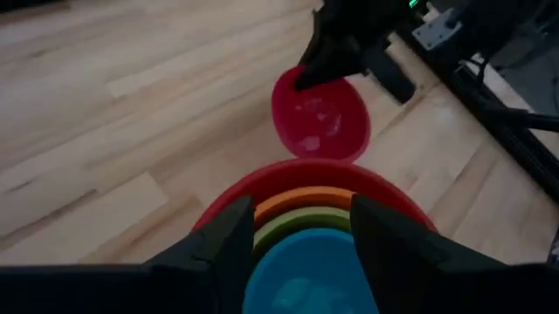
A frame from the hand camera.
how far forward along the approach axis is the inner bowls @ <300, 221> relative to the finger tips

128 millimeters

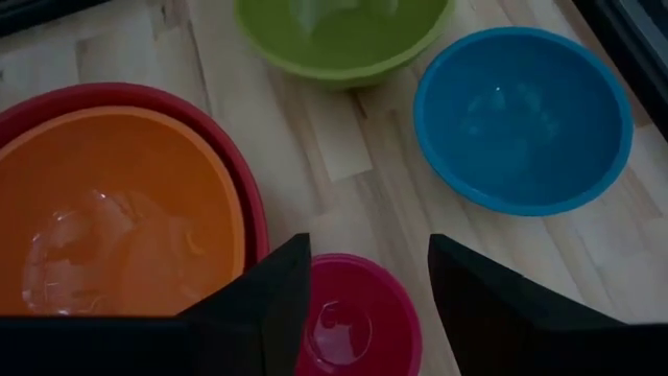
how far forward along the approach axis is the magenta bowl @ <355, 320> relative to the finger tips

124 millimeters

